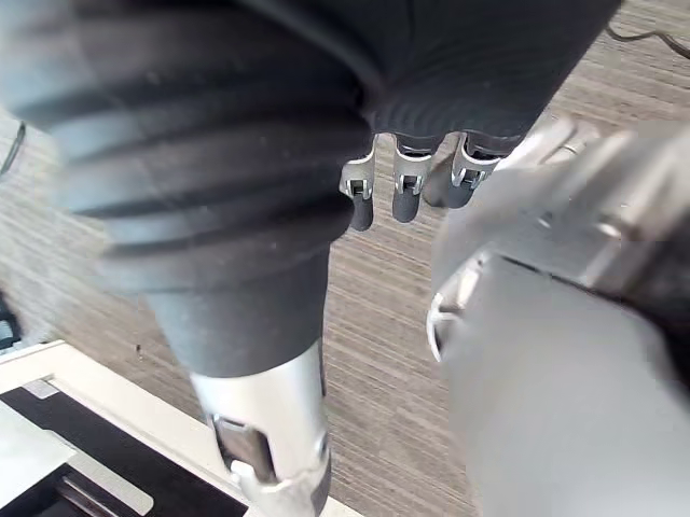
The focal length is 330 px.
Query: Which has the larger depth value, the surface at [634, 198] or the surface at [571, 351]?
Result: surface at [634, 198]
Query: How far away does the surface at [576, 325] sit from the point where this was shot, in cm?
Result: 12.8
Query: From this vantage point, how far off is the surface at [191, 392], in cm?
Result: 86.5
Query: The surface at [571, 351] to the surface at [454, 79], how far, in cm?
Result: 10.9
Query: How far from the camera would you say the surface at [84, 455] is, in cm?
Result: 65.8
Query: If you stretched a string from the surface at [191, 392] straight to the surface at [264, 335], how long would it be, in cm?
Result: 94.7
